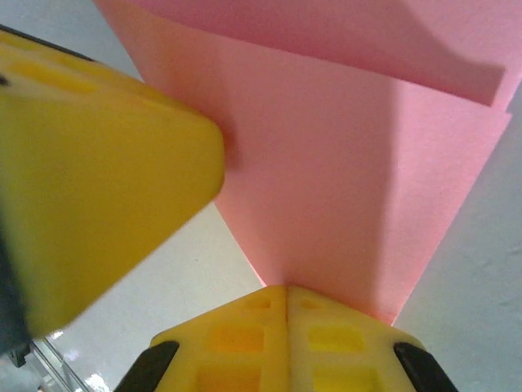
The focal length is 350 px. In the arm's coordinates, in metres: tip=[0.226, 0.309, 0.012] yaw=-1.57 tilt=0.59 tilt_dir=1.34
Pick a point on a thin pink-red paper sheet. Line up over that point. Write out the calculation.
Thin pink-red paper sheet: pixel (356, 162)
Spot straight below the gripper: (290, 299)
Offset right in the picture ≈ 0.017 m
Offset up in the picture ≈ 0.043 m
Picture right, in the arm's axes = (cos(yaw), sin(yaw)) = (cos(-1.57), sin(-1.57)) = (0.001, -1.000)
Picture up, in the arm's axes = (-sin(yaw), cos(yaw)) = (1.000, 0.001)
Move = offset right · picture right + offset up · picture up = 0.017 · (0.001, -1.000) + 0.043 · (1.000, 0.001) = (0.043, -0.017) m
Goal = tip + move = (0.226, 0.309) + (0.043, -0.017) = (0.269, 0.292) m
Length of the move = √(0.043² + (-0.017)²) = 0.046 m
Lined up already (within 0.02 m)? 0.046 ≥ 0.02, so no
